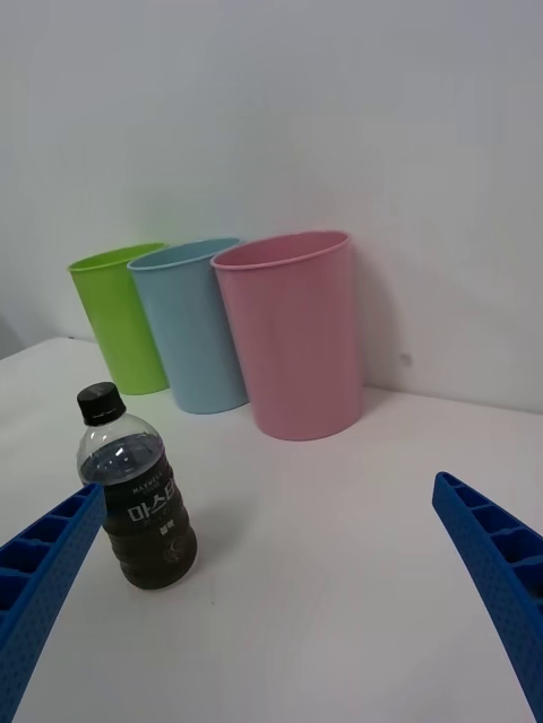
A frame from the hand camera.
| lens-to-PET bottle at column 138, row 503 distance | 0.34m |
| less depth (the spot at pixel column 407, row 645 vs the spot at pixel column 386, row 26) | the spot at pixel column 407, row 645 |
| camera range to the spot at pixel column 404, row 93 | 0.45m |
